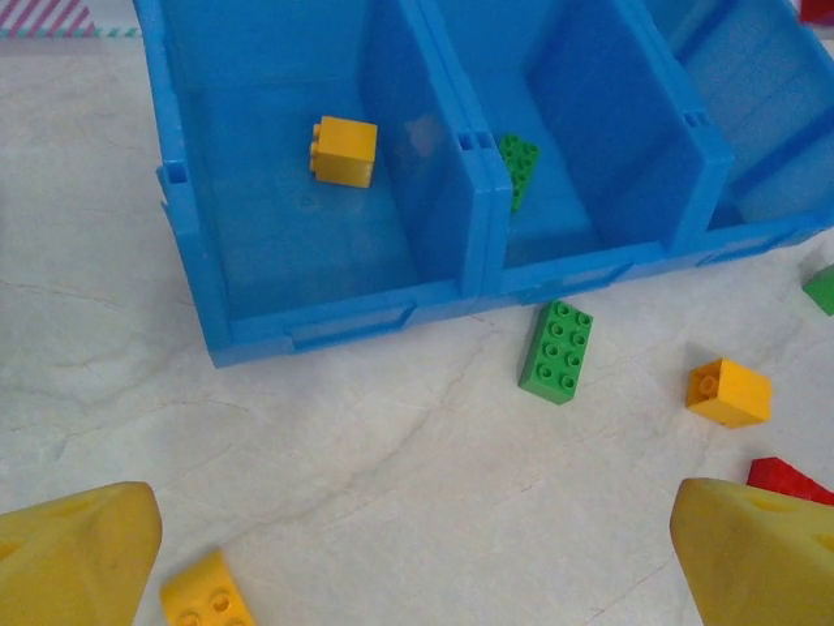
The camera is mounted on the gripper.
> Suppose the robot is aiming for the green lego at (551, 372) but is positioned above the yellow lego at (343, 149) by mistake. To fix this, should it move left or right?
Right.
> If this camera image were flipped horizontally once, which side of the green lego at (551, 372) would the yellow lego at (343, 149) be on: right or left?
Right.
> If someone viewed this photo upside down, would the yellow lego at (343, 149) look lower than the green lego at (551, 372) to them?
Yes.
